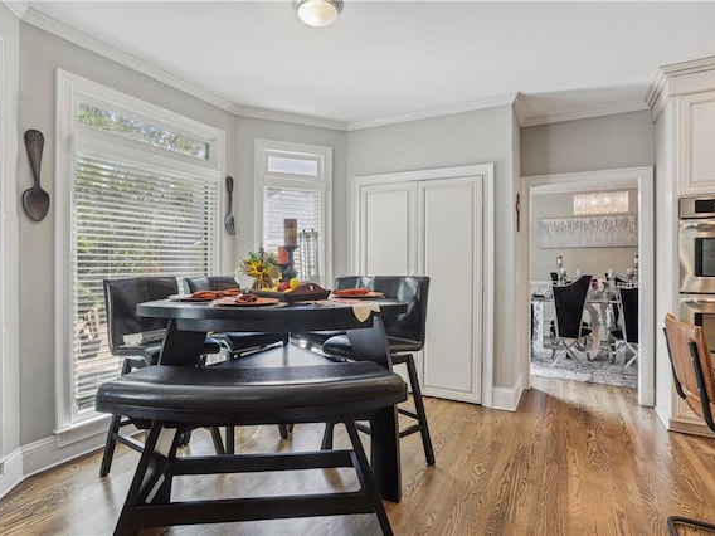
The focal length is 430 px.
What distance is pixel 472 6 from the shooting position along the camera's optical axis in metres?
2.33

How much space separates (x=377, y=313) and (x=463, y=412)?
6.94 ft

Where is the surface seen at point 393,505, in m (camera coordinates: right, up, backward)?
(0.17, -1.14, -2.07)

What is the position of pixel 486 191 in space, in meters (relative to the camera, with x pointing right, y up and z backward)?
(1.09, 0.65, -3.68)

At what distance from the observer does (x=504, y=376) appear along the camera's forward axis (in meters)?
3.65

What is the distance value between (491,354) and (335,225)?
1879 millimetres

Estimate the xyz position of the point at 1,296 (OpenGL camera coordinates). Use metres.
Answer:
(-1.81, -0.14, -2.13)

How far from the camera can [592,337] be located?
590 cm

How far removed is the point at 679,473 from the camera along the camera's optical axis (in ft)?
8.12

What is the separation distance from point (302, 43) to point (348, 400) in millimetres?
2255

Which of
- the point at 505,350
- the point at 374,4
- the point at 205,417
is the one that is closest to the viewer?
the point at 205,417

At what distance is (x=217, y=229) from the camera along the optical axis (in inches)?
144

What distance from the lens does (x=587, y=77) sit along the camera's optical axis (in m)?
3.26

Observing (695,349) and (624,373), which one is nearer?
(695,349)

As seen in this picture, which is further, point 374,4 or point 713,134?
point 713,134

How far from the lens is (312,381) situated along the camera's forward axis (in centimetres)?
155

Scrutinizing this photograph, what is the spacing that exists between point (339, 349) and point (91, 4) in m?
2.32

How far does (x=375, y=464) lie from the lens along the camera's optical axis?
6.99ft

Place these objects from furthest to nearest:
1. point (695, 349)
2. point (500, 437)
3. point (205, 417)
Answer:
point (500, 437), point (695, 349), point (205, 417)

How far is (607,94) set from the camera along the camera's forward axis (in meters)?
3.59

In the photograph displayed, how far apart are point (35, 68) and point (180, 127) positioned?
1.05m

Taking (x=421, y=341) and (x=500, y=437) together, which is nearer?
(x=421, y=341)

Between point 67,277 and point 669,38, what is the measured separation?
155 inches
